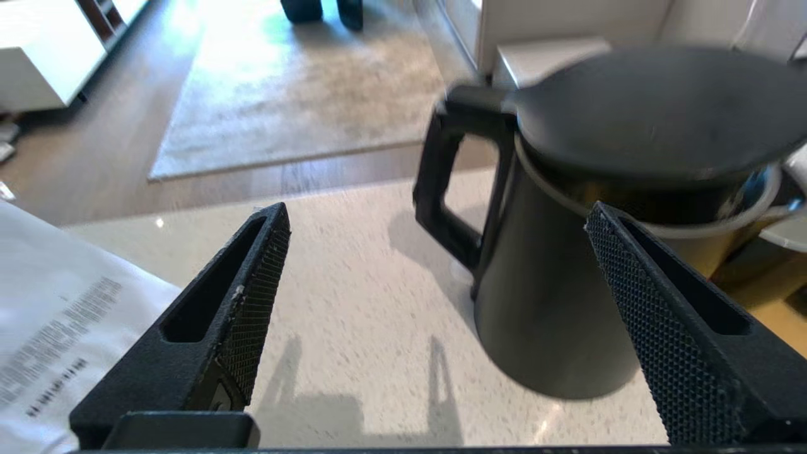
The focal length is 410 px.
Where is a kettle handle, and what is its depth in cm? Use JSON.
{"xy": [469, 114], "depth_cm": 22.2}
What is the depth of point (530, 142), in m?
0.185
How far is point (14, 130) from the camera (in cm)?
204.2
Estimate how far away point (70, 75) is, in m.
2.048
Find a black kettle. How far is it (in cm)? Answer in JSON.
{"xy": [654, 131], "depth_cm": 16.5}
